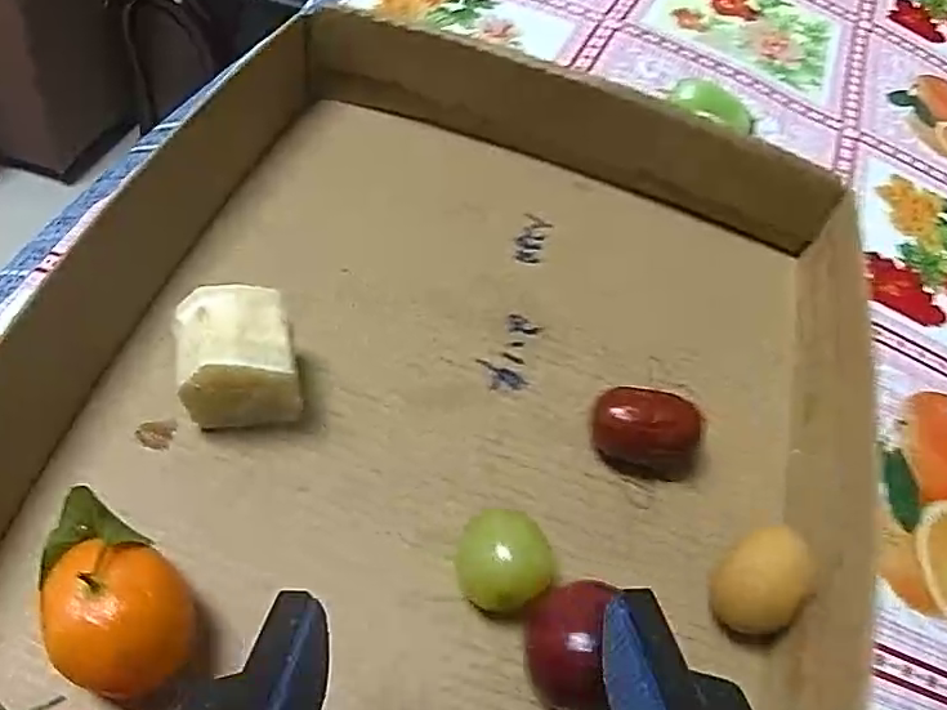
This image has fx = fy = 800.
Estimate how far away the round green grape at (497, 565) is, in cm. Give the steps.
Actual size ~ 2.3 cm
Edges: (465, 597), (538, 526)
Size in pixels = sqrt((538 - 465)**2 + (597 - 526)**2) = 102 px
Depth = focal length * actual size / size in pixels = 800 * 2.3 / 102 = 18.0 cm
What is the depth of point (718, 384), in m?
0.231
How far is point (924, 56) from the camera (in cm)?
37.4
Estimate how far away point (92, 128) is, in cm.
130.6
